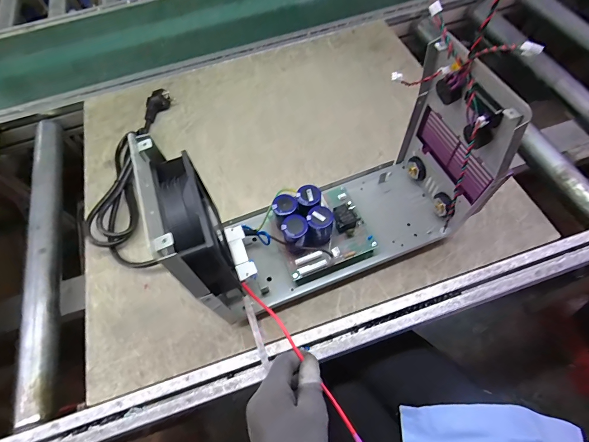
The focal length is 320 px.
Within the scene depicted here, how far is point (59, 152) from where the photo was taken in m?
0.672

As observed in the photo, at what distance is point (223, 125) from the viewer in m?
0.630

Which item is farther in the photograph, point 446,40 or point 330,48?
point 330,48

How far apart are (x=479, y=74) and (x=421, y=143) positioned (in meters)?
0.172

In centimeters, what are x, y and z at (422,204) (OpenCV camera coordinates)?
(20.4, -2.7, 50.3)

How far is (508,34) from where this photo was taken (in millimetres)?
736

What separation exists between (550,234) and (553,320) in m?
0.739

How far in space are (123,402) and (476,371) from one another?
1226mm

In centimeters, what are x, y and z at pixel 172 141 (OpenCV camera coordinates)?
(-23.7, -15.5, 61.4)

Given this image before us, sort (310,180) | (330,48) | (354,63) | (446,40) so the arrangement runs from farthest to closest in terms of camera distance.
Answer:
(330,48), (354,63), (310,180), (446,40)

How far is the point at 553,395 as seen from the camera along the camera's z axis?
107.0 cm

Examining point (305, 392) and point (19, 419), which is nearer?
point (305, 392)

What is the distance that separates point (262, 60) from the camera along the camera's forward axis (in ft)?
2.345

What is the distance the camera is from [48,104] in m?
0.699

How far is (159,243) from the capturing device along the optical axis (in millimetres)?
241

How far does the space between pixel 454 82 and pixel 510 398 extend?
4.212ft

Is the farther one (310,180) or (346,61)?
(346,61)

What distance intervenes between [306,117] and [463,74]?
1.065ft

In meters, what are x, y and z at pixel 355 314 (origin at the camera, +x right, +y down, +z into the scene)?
(0.084, 0.130, 0.437)

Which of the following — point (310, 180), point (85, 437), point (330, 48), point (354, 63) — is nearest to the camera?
point (85, 437)

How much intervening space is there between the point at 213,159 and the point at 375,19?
0.526m

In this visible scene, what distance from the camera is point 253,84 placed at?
2.253 ft

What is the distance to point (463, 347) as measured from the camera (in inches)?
46.39
